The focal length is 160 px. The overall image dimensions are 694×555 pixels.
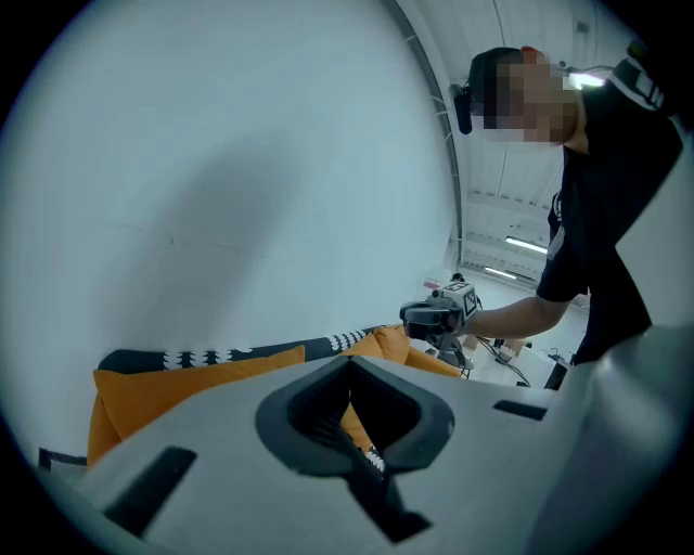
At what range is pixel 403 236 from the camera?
45.42 inches

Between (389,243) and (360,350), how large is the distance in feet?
2.17

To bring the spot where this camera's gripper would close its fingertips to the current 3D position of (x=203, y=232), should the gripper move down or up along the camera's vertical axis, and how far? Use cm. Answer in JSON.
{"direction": "up", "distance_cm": 15.5}

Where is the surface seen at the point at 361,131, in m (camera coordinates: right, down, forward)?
(0.062, -0.624, 0.563)

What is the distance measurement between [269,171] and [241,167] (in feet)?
0.25

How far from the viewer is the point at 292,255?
1.654 feet

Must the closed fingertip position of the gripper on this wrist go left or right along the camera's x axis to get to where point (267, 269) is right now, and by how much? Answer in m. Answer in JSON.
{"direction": "left", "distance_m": 0.241}

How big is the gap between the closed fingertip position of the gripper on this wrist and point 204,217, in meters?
0.42

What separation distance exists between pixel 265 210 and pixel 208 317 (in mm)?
321

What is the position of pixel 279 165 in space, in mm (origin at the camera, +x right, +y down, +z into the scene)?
(-188, -311, 383)

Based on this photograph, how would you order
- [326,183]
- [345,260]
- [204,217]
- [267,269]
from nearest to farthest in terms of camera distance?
[204,217] → [267,269] → [326,183] → [345,260]

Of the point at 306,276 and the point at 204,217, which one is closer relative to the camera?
the point at 204,217

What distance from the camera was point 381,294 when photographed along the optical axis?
1.10 metres

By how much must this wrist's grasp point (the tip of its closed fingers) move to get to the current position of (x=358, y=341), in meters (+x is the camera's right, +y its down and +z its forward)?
(0.049, 0.277, 0.685)

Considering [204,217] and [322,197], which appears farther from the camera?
[322,197]

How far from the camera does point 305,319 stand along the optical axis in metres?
0.62

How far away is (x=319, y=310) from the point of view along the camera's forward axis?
0.67m

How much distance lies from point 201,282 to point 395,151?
1.08 metres

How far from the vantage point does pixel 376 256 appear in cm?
91.9

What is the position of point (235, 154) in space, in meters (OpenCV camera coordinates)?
(-0.265, -0.293, 0.291)

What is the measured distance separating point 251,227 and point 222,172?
5.94 inches

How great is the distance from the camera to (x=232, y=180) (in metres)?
0.31

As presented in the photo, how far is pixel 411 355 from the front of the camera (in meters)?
1.21

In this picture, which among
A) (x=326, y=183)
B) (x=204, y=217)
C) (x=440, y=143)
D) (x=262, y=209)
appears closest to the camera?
(x=204, y=217)

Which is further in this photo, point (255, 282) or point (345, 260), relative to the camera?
point (345, 260)

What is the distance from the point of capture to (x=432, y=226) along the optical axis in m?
1.70

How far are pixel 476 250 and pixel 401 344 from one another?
18.399ft
